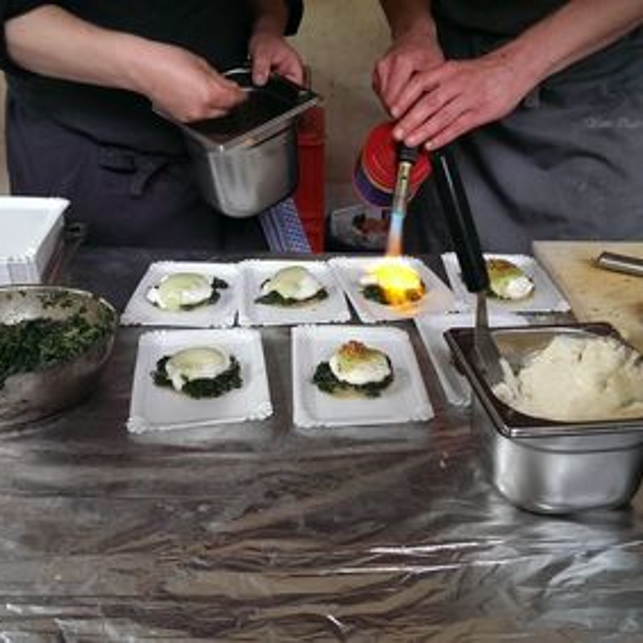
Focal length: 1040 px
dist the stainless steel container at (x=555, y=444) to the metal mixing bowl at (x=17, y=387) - 57.5 centimeters
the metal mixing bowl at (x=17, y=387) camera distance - 113.4 centimeters
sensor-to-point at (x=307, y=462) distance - 114.9 centimeters
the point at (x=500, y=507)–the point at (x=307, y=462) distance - 21.7 centimeters
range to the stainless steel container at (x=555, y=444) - 100.0 centimeters
